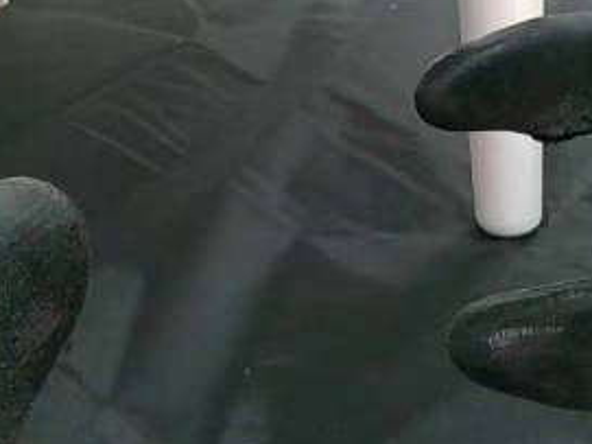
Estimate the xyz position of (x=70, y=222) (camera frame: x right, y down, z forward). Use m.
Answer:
(-0.024, 0.000, 0.094)

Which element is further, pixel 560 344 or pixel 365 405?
pixel 365 405

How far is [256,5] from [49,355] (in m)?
0.451

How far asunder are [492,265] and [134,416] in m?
0.124

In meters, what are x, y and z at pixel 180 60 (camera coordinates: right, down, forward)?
(-0.061, -0.085, 0.462)

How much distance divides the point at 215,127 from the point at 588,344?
0.824 feet

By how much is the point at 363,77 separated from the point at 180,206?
0.405 feet

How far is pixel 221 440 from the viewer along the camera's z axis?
240 mm

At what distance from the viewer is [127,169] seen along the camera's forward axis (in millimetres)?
365

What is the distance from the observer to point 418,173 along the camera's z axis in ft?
1.103

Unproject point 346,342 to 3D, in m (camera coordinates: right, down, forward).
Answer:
(0.015, 0.035, 0.267)

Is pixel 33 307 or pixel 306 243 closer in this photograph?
pixel 33 307

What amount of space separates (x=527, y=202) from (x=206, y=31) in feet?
0.820

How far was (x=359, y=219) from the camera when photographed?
1.033 feet

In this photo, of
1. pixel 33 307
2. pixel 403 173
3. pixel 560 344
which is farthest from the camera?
pixel 403 173

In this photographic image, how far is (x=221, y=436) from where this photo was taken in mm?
240

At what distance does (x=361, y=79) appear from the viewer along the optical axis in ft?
1.336

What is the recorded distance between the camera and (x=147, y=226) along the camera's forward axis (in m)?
0.324

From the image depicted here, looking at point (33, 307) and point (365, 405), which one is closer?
point (33, 307)

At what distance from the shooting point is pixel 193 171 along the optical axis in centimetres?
35.4

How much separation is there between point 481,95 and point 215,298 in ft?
0.416

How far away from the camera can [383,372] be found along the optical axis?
0.258m

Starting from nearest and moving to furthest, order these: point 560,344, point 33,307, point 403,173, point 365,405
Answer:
point 33,307
point 560,344
point 365,405
point 403,173
